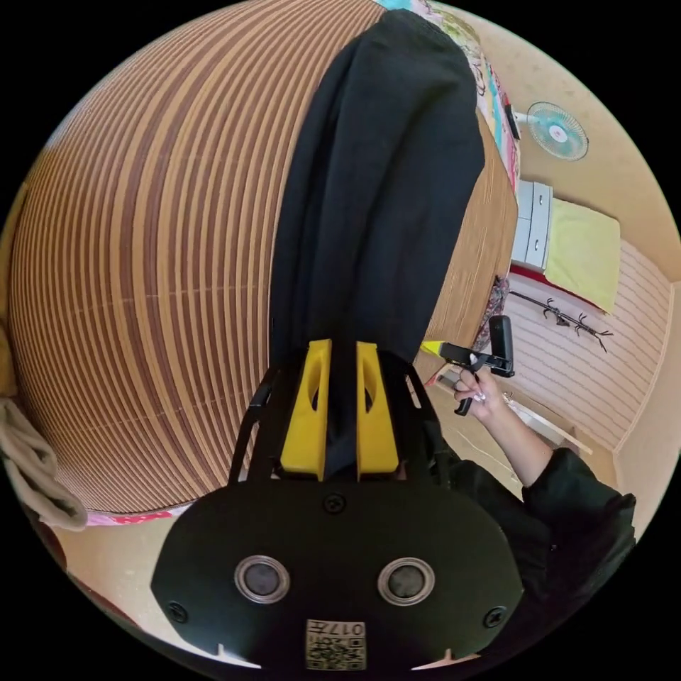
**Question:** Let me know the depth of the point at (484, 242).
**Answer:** 22.1 inches

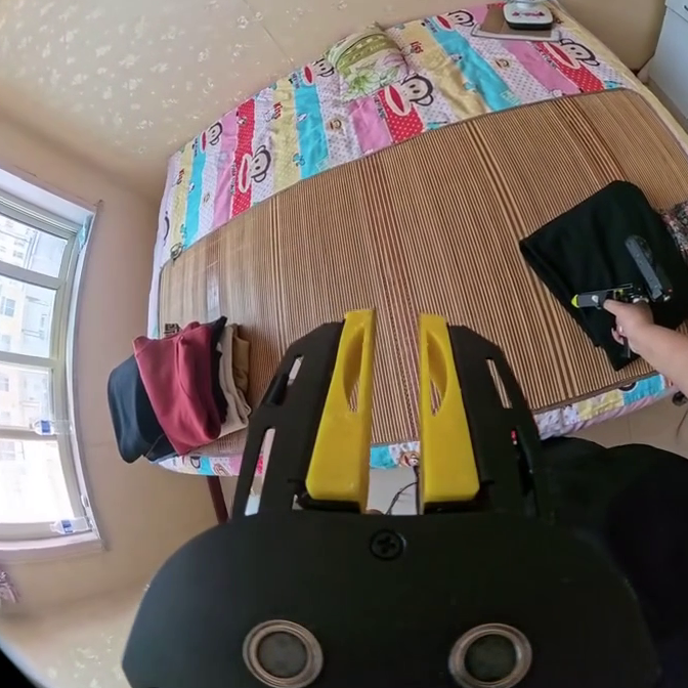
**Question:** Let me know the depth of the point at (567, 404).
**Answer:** 21.1 inches

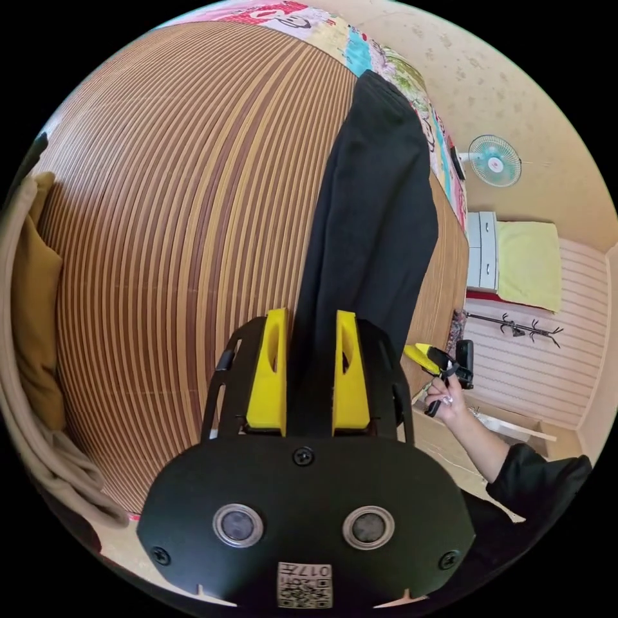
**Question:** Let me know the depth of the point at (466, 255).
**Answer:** 38.8 inches

